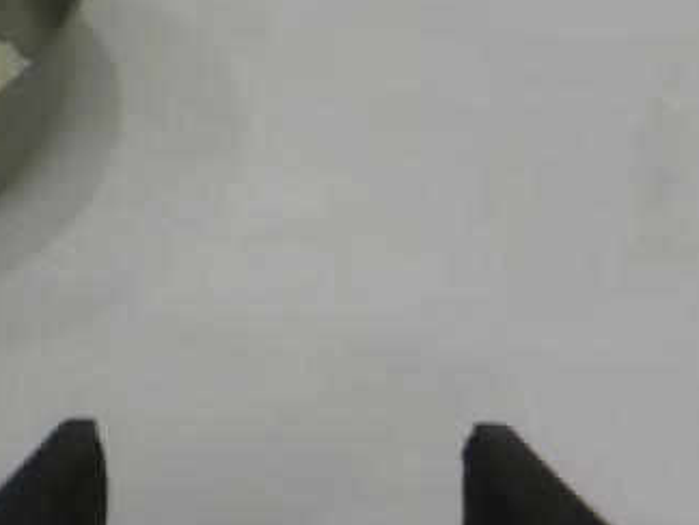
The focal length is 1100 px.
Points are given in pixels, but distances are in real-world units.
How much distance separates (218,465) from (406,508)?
0.068 m

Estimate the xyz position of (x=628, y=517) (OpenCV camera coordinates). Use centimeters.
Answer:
(9.4, 8.6, 38.8)

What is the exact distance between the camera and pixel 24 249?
454mm

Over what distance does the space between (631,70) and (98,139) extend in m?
0.249

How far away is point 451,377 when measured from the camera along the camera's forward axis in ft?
1.377

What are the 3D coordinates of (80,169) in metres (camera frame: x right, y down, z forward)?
(-0.119, -0.041, 0.482)

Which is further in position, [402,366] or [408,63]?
[408,63]

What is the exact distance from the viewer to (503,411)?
411 millimetres

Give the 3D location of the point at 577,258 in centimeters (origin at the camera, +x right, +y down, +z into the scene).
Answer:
(9.2, -0.2, 45.5)

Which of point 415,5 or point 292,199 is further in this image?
point 415,5

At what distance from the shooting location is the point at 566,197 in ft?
1.556

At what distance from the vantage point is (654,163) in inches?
19.16

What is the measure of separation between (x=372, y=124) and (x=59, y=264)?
153mm

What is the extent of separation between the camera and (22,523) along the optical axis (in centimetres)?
9.5

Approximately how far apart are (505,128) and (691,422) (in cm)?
15.6

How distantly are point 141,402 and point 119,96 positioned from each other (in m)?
0.167

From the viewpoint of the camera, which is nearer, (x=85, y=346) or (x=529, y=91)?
(x=85, y=346)

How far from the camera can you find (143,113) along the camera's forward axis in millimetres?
504

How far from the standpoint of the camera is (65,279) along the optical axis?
445 mm

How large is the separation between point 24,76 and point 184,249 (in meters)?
0.099

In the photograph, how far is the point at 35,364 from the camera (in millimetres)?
421
